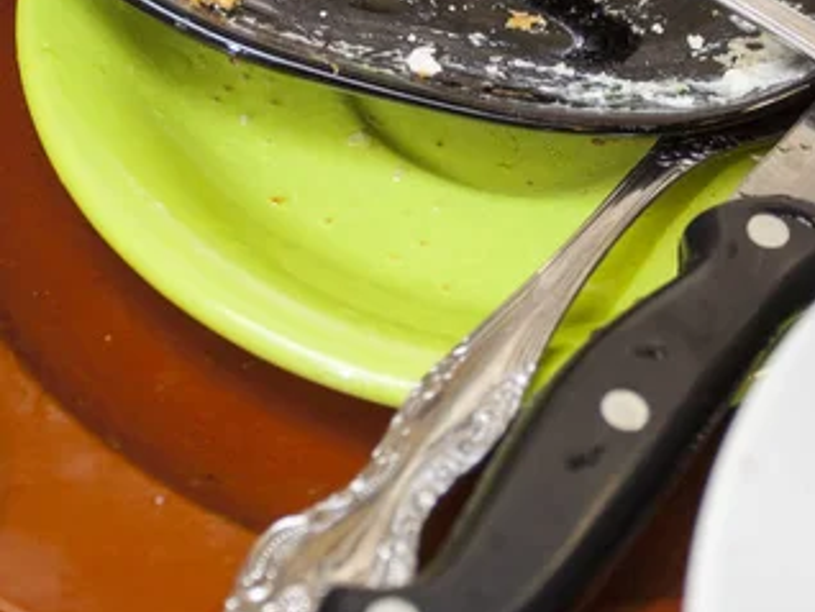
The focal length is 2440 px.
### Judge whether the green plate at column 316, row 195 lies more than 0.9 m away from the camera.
No.

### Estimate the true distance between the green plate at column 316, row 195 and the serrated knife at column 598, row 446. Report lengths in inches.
About 4.1 in apart.

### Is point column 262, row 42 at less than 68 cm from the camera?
Yes.

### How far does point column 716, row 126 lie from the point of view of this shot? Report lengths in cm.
43.6 cm, roughly.

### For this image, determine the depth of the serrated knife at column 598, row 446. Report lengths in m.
0.373 m or so.

